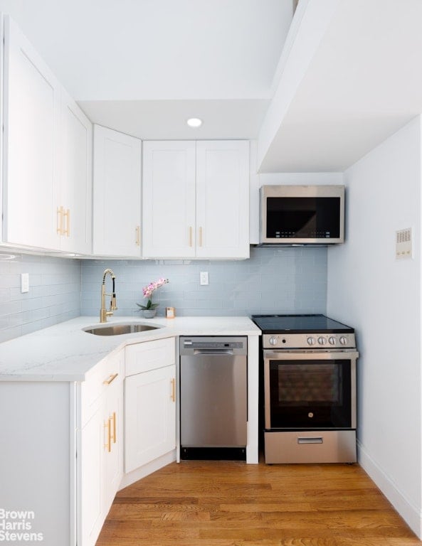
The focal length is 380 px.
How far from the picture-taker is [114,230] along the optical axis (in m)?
2.74

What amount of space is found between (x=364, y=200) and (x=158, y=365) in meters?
1.76

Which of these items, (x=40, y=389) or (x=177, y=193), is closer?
(x=40, y=389)

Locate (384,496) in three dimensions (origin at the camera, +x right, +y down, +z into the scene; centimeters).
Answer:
(101, 130, 220)

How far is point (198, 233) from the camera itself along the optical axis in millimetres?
2906

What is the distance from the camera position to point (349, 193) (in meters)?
2.84

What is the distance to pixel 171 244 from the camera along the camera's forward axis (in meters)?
2.91

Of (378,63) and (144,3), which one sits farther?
(144,3)

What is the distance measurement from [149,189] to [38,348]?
1.46 m

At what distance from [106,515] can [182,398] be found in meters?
0.83

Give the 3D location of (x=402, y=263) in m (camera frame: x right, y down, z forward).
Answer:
(1.03, -0.05, 2.03)

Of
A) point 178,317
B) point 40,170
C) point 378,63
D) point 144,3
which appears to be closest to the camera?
point 378,63

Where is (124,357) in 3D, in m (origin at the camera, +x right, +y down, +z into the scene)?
(-0.51, 0.50, 2.22)

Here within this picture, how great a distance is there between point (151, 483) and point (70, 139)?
6.99ft

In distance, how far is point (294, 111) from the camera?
186 centimetres

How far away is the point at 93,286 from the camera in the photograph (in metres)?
3.21

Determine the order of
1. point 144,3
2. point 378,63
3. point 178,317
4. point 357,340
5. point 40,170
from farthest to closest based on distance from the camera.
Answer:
1. point 178,317
2. point 357,340
3. point 144,3
4. point 40,170
5. point 378,63

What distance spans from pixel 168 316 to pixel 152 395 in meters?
0.82

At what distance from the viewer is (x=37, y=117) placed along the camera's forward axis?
5.83 ft

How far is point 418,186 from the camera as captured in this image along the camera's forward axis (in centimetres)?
187

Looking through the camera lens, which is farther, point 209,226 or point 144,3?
point 209,226

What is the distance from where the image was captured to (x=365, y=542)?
1818 millimetres

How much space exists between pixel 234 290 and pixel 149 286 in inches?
28.6
